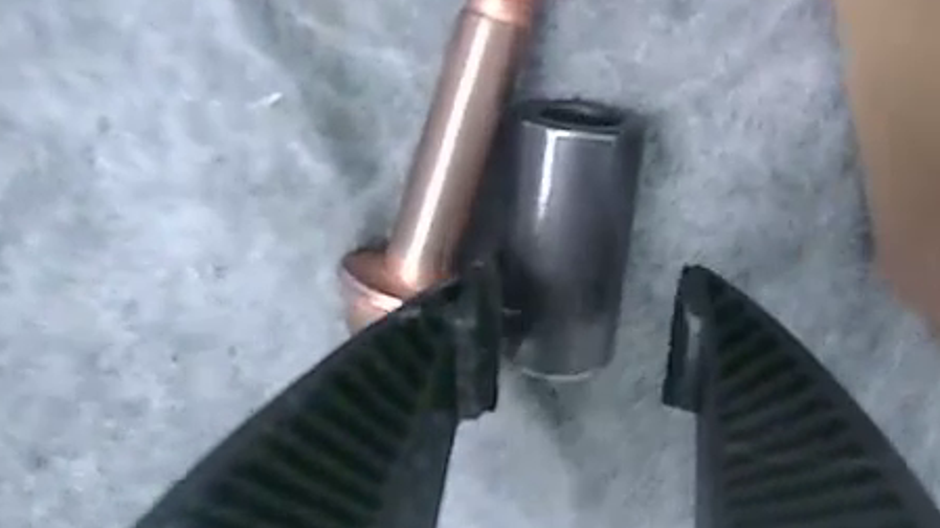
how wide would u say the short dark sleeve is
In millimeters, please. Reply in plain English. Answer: The short dark sleeve: about 17 millimeters.
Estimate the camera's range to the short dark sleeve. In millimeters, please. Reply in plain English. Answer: The depth is 121 millimeters.
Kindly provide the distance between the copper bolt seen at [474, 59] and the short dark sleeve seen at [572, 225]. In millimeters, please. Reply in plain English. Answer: My estimate is 25 millimeters.
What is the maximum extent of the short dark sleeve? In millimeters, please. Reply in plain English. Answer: It's 39 millimeters long.
